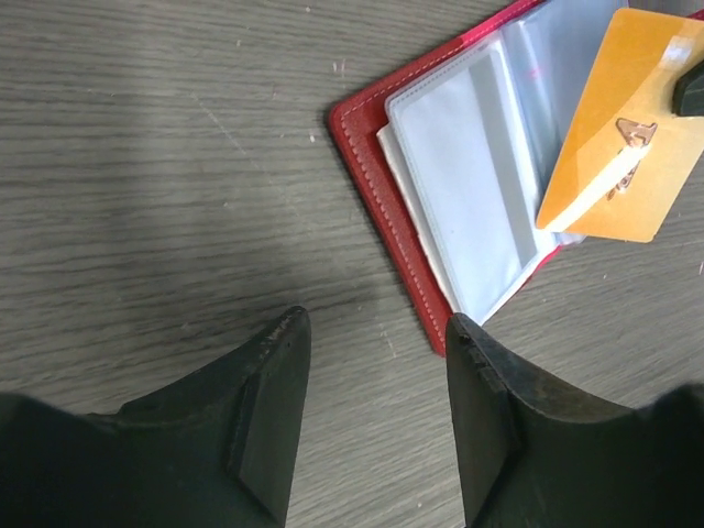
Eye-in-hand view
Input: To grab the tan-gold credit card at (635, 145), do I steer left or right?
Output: Right
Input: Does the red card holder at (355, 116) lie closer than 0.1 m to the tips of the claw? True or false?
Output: True
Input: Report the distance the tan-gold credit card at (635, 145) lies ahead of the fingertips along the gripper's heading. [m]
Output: About 0.067 m
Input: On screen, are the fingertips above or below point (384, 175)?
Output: Below
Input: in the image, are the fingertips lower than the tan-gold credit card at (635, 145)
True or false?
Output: True
